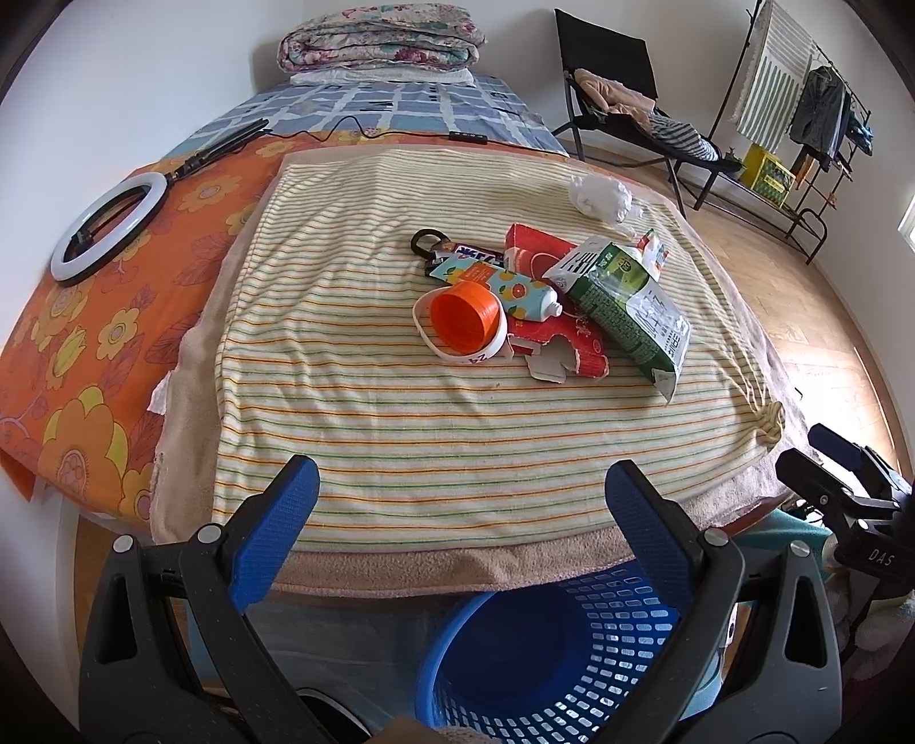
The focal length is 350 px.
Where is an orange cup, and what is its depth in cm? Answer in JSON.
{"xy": [465, 311], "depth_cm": 22.7}
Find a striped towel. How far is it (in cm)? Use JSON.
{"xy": [427, 453], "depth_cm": 21.0}
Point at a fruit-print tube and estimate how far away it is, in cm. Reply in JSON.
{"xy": [525, 298], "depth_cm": 25.3}
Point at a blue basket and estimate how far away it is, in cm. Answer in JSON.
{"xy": [570, 629], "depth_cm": 36.8}
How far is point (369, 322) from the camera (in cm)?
25.8
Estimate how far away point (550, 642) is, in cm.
35.5
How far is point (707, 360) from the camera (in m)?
0.29
